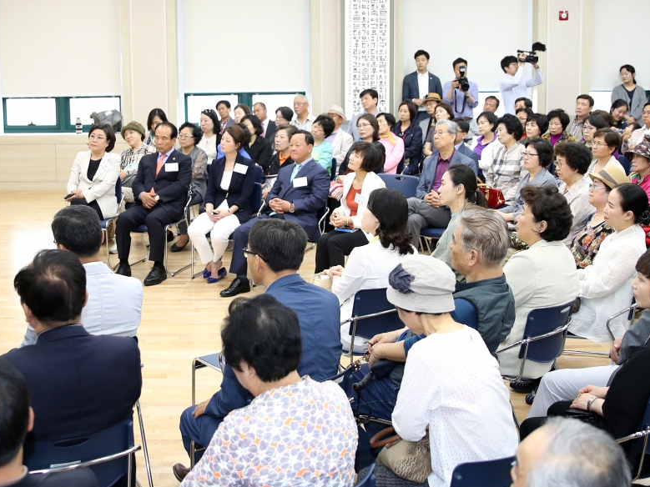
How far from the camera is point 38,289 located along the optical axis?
8.66 ft

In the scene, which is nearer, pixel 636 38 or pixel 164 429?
pixel 164 429

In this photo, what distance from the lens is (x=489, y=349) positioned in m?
3.64

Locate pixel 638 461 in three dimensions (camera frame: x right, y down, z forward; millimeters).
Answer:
(1030, 718, 3016)

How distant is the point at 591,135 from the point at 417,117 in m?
3.59

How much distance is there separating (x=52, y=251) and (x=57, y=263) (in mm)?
284

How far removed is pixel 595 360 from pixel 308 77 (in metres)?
8.29

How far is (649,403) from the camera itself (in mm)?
2925

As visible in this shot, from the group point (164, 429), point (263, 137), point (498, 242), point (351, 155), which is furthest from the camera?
point (263, 137)

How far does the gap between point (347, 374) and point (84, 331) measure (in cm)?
117

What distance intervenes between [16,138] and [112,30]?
2.10m

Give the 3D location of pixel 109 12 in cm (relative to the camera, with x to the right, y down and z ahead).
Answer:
(-312, -334, 1245)

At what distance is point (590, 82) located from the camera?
13.3 m

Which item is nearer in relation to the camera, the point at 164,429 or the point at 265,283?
the point at 265,283

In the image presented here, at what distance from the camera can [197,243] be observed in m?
7.33

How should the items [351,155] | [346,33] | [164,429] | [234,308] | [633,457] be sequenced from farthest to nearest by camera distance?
[346,33]
[351,155]
[164,429]
[633,457]
[234,308]

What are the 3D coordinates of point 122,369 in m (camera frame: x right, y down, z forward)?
(-0.64, 0.39, 2.74)

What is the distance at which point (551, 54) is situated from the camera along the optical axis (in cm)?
1298

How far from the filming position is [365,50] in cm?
1247

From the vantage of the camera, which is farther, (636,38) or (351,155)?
(636,38)

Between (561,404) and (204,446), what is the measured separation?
4.64 feet

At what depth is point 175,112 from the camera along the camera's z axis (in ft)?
41.4

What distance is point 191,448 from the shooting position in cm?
306
